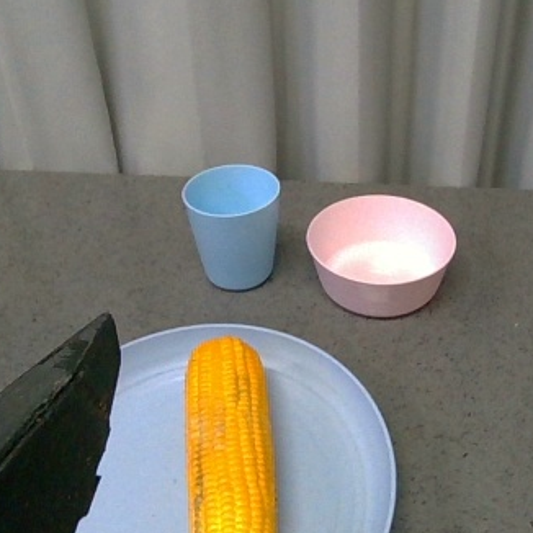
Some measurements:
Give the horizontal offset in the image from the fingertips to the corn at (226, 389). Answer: 6.2 centimeters left
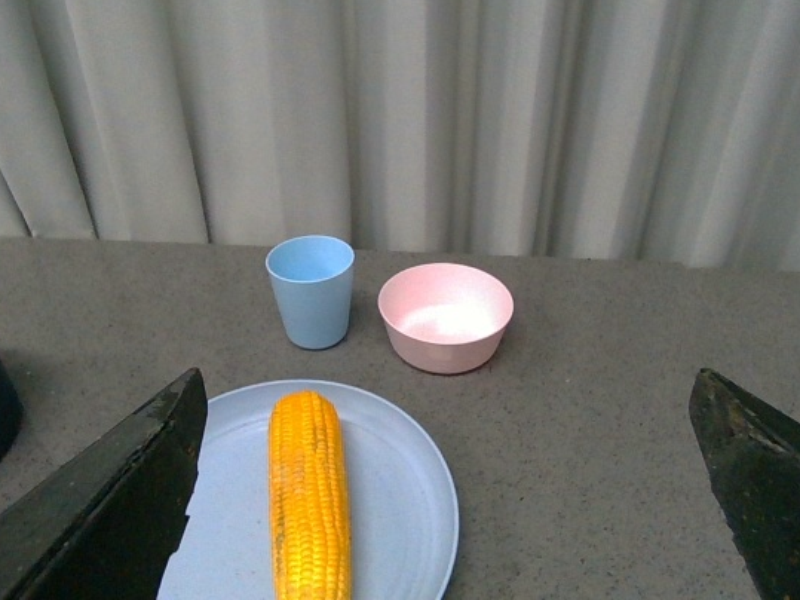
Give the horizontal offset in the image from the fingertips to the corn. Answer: 5.2 centimeters left
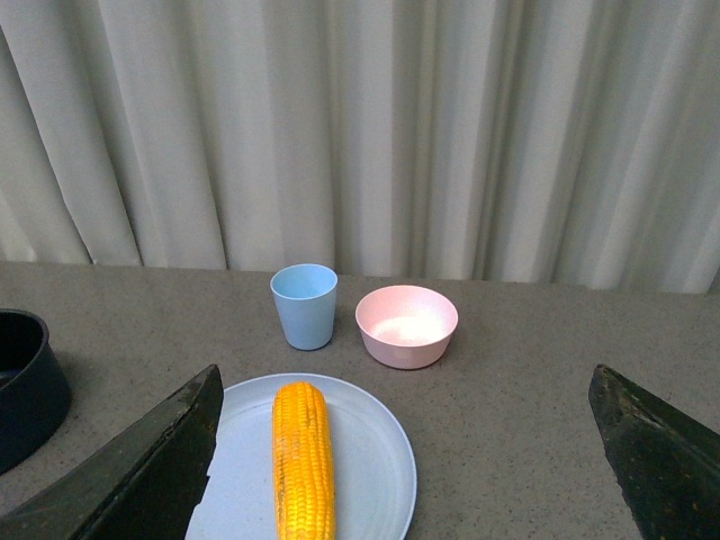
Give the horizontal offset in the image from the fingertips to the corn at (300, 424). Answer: 5.8 centimeters left
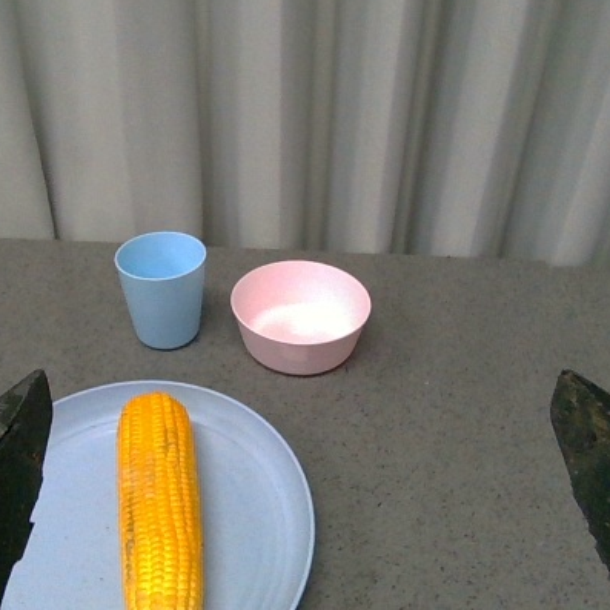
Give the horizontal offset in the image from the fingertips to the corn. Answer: 4.9 centimeters left
